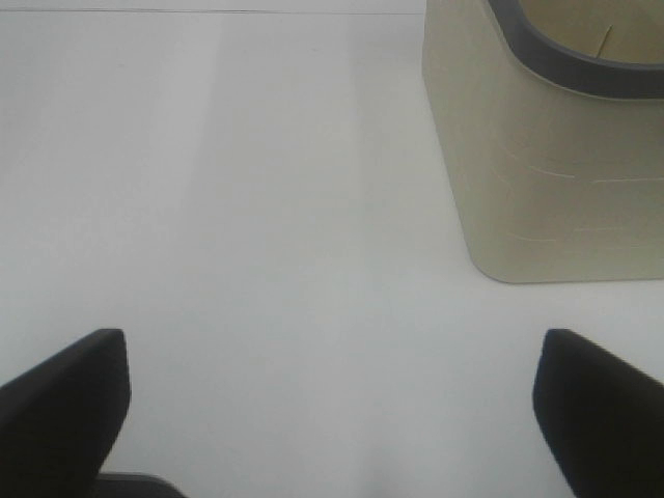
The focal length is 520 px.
From the gripper's perspective, how far above or below its aim is the beige bin @ x=545, y=88?
Answer:
4.5 centimeters up
Tell me whether the beige bin @ x=545, y=88 is left or right of the end effector.
Answer:
right
How far away along the pointing direction is the beige bin @ x=545, y=88 from the gripper fingertips?
Answer:
17.3 centimeters
